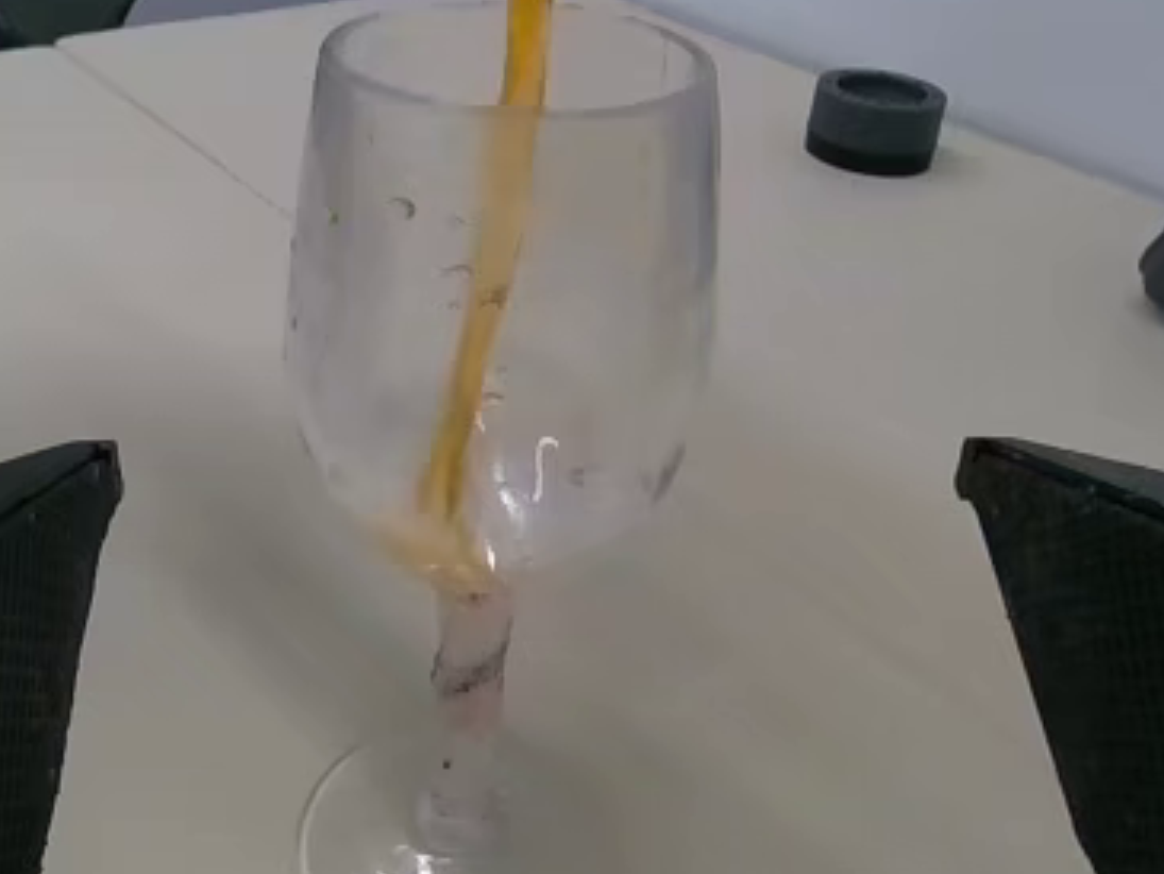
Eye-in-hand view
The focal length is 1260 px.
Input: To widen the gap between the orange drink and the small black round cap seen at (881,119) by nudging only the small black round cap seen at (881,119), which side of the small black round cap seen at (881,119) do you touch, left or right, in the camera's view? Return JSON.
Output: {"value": "left"}
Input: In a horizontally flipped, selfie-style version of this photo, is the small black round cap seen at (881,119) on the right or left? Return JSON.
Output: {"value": "left"}
